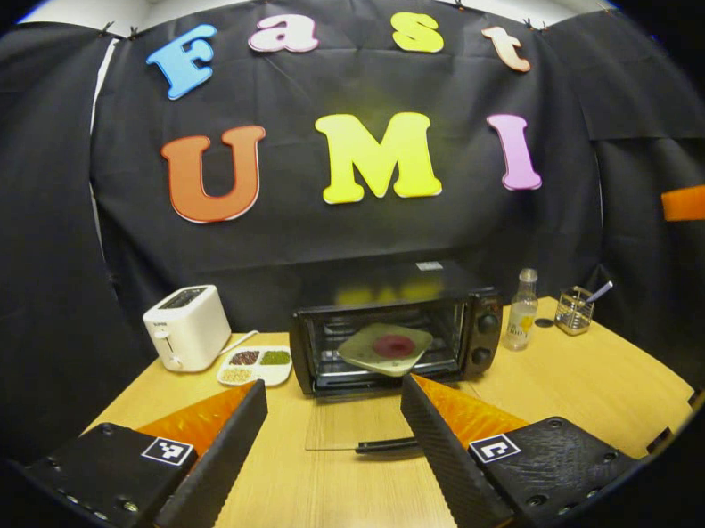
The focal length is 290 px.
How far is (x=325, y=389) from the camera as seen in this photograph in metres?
0.40

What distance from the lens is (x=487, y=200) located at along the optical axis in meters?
0.73

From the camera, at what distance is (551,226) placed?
2.451 ft

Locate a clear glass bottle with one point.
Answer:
(523,311)

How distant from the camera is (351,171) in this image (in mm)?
696

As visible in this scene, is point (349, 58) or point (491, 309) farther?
point (349, 58)

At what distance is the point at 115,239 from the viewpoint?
57.8 cm

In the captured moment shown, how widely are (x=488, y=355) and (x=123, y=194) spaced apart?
0.93m

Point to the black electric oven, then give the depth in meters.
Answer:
(397,327), 0.513 meters

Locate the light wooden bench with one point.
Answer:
[570,389]

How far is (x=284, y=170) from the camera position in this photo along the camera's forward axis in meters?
0.67

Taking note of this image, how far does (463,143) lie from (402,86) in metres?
0.26

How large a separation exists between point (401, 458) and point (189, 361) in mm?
408

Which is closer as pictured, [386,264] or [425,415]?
[425,415]

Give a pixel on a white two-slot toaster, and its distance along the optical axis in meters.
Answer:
[185, 327], 0.428 meters

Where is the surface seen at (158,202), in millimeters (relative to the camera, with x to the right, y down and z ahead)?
(-506, -183, 604)

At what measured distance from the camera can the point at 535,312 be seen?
0.45 meters

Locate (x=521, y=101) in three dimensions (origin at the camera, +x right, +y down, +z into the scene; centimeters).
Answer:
(57.4, -60.7, 67.1)

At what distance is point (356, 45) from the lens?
0.62 m

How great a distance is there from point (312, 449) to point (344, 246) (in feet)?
1.73

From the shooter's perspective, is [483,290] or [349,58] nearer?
[483,290]
